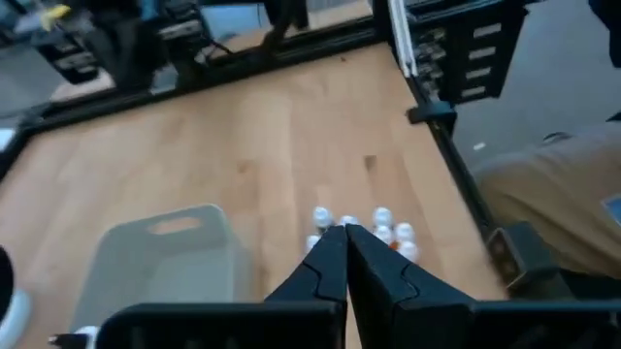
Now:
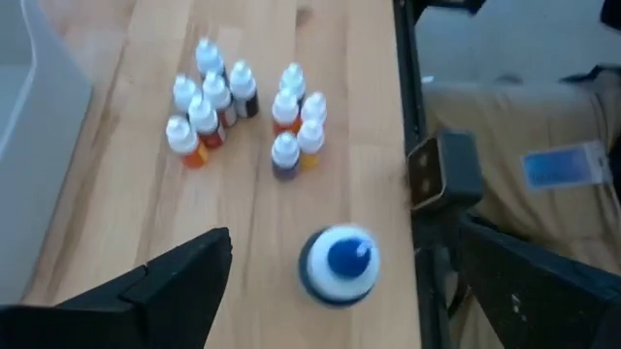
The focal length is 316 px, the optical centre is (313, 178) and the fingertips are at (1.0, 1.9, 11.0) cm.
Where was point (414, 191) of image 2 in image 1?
[501, 272]
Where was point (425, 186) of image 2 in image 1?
[508, 269]
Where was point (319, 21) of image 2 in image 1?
[381, 161]
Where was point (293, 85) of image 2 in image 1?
[385, 221]
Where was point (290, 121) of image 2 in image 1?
[389, 244]
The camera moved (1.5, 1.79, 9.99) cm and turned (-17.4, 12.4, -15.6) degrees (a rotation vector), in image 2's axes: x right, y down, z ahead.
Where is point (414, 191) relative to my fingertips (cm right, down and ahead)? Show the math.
Same point in image 1: (501, 272)
Lens distortion: small, but the parallax is too slight for a reliable depth
Depth: about 21.5 cm
Right of the camera = (x - centre x) * depth / focal length = (414 - 313) * 21.5 / 316 = 6.9 cm
Down from the camera = (y - centre y) * depth / focal length = (191 - 178) * 21.5 / 316 = 0.9 cm
Offset = (right, down, depth) - fingertips = (6.9, 0.9, 21.5) - (1.0, 1.9, 11.0) = (5.9, -1.0, 10.5) cm
Between the fingers? no
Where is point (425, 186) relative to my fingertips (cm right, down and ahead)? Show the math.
Same point in image 1: (508, 269)
Lens distortion: small, but the parallax is too slight for a reliable depth
Depth: about 20.2 cm
Right of the camera = (x - centre x) * depth / focal length = (425 - 313) * 20.2 / 316 = 7.2 cm
Down from the camera = (y - centre y) * depth / focal length = (186 - 178) * 20.2 / 316 = 0.5 cm
Offset = (right, down, depth) - fingertips = (7.2, 0.5, 20.2) - (1.0, 1.9, 11.0) = (6.2, -1.4, 9.2) cm
Between the fingers? no
